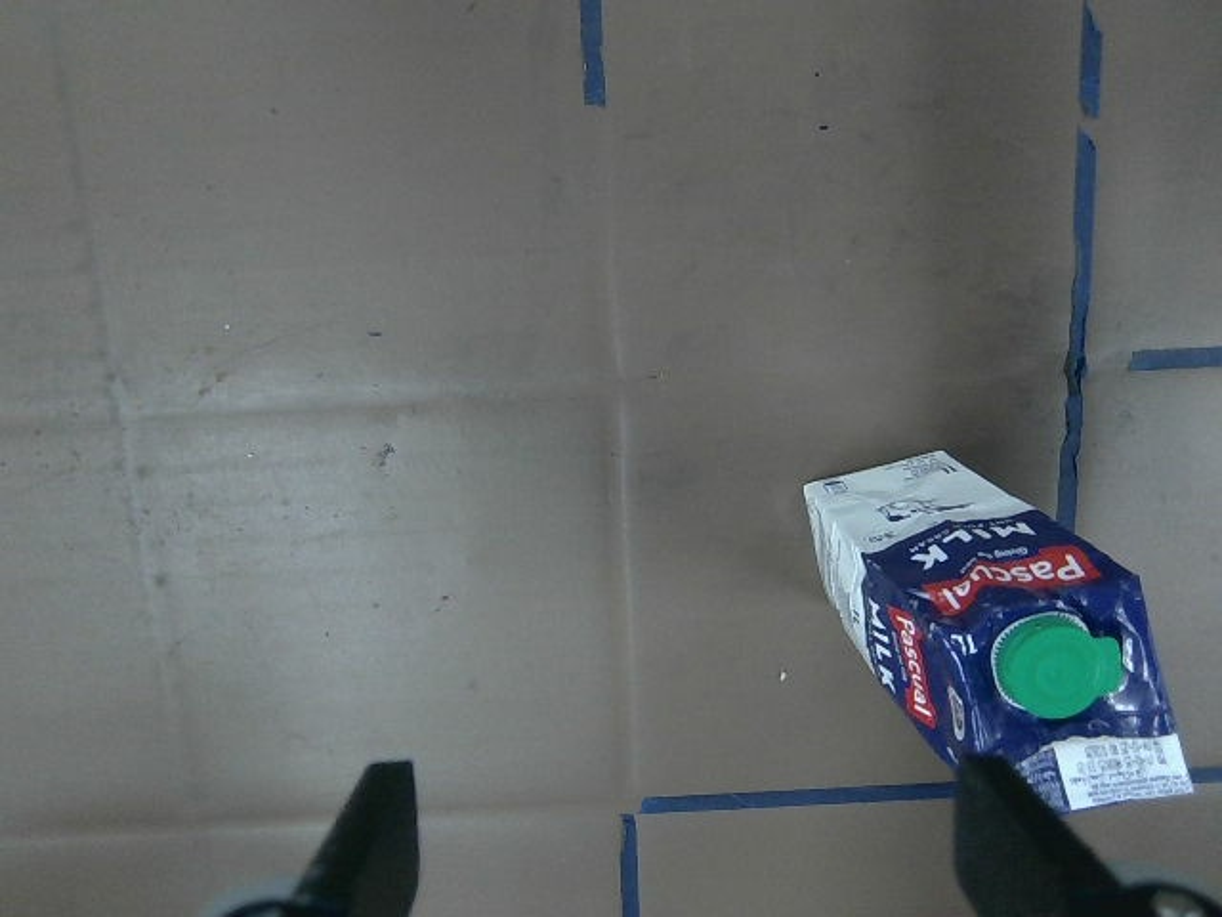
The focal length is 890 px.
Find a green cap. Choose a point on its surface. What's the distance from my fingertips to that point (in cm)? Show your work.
Where the fingertips would meet: at (680, 778), depth ≈ 16.0 cm
Green cap: at (1054, 669), depth ≈ 27.7 cm
Forward = object depth − fingertip depth = 27.7 − 16.0 = 11.7 cm
Right of the fingertips ≈ 12.6 cm
Down from the fingertips ≈ 0.8 cm
Distance = √(forward² + right² + down²) = √(11.7² + 12.6² + 0.8²) = 17.2 cm
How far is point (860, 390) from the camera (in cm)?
45.4
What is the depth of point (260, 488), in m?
0.46
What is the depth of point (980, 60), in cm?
42.3
